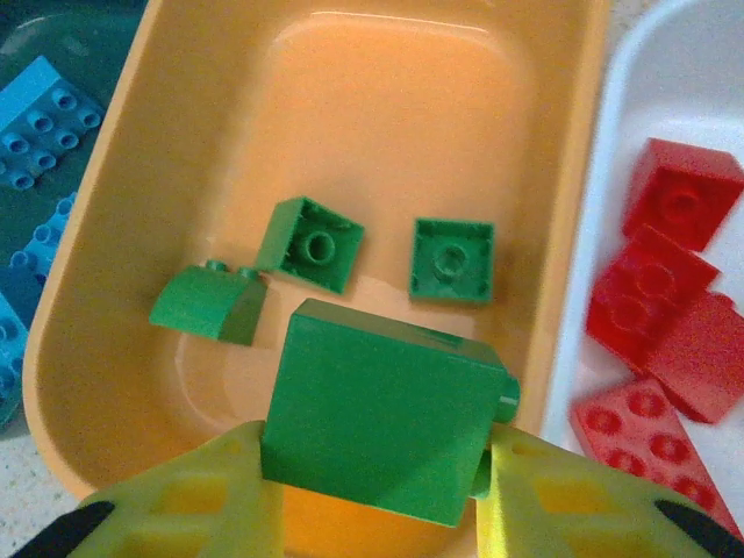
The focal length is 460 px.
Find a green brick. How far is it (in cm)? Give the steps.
Position in the image: (386, 406)
Edge pixels: (275, 385), (487, 440)
Apparent span = √((487 − 275)² + (440 − 385)²) = 219 px
Real span ≈ 3.8 cm
Depth = focal length × real span ÷ apparent span = 460 × 3.8 ÷ 219 = 8.0 cm
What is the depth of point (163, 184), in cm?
18.8
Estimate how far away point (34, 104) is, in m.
0.218
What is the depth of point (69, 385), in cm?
15.6
